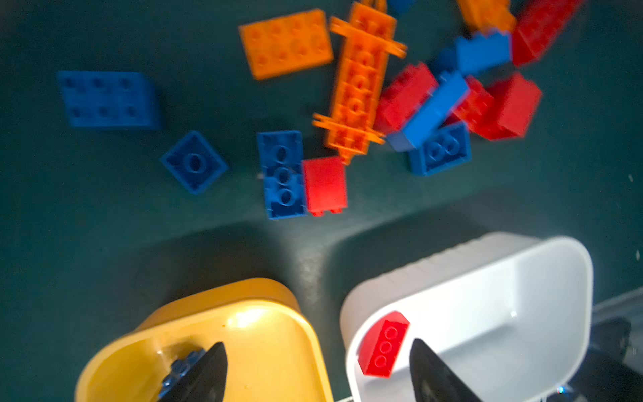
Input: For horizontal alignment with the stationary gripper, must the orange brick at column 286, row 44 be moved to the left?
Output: no
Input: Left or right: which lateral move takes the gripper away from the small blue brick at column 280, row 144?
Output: right
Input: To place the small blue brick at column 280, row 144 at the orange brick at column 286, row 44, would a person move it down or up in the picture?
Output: up
